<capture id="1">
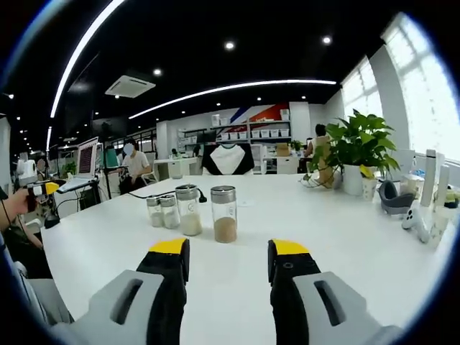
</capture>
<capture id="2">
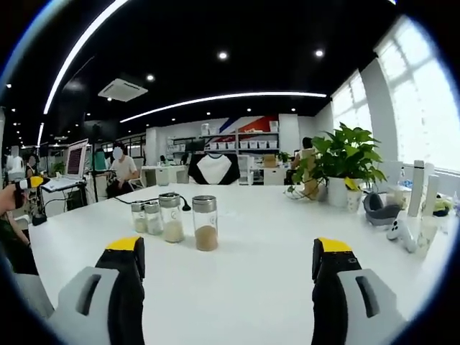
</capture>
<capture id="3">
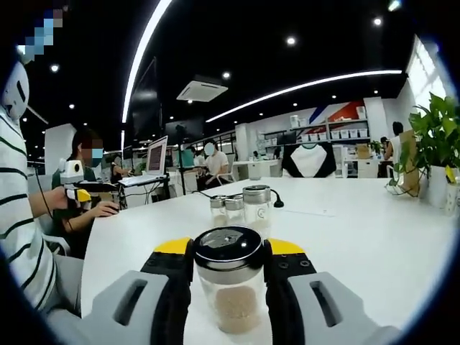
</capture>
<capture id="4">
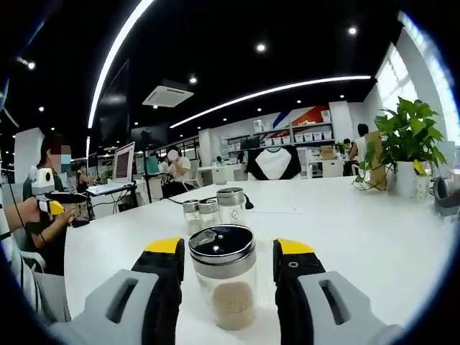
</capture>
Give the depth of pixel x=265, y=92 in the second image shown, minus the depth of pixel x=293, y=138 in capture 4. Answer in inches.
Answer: -50.8in
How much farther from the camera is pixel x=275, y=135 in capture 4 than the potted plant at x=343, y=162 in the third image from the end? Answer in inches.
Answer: 179.8in
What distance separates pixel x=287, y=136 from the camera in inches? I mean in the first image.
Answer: 181.1in
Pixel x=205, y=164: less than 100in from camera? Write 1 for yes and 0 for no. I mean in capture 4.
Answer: 0
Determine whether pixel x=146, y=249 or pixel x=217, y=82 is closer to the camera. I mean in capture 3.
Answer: pixel x=146, y=249
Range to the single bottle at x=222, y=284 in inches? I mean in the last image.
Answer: 3.8in
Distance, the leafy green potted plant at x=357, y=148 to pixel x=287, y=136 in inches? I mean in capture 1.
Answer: 179.2in
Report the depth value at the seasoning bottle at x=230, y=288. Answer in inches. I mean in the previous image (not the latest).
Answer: 3.5in
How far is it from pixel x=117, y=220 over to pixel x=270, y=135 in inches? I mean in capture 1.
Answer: 192.4in
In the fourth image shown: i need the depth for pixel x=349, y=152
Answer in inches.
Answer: 85.5in
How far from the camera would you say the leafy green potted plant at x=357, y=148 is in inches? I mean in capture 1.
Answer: 16.3in
